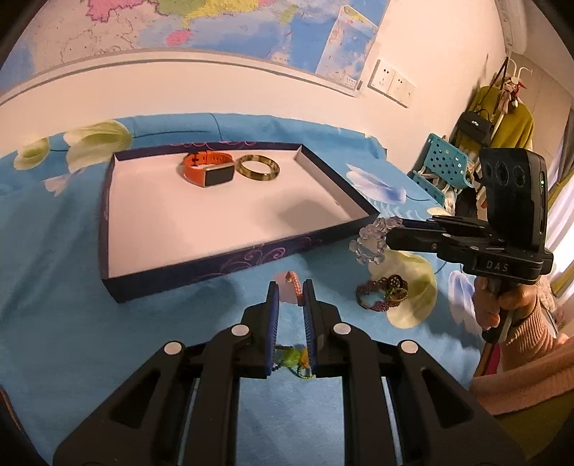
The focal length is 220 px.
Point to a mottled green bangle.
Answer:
[259,168]

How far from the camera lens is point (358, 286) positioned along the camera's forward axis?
0.685 feet

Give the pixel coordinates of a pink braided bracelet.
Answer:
(296, 287)

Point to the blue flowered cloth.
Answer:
(54, 323)

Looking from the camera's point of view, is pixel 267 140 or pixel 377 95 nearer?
pixel 267 140

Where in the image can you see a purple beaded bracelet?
(382,292)

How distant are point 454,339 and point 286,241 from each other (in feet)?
0.766

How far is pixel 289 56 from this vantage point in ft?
1.028

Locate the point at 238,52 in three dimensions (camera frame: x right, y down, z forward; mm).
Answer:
(-83, -292, 267)

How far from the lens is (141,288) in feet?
0.411

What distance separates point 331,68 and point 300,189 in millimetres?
306

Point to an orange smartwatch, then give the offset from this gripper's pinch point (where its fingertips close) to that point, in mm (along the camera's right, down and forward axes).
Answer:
(208, 170), offset (-89, -103, 98)

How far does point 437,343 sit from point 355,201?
0.698 feet

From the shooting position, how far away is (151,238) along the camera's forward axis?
0.169 meters

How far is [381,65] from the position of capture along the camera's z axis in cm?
41.0

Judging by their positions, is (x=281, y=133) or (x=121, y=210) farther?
(x=281, y=133)

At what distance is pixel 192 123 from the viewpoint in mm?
303

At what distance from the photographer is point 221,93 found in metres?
0.311

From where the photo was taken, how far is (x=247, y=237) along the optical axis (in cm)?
20.9

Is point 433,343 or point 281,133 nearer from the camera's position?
point 433,343

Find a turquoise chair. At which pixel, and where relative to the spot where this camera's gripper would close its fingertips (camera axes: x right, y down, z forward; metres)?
(441, 164), offset (0.708, -0.342, 0.678)

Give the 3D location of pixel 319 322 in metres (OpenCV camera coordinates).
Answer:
(0.013, 0.037, 0.085)

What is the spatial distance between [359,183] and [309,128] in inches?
6.74
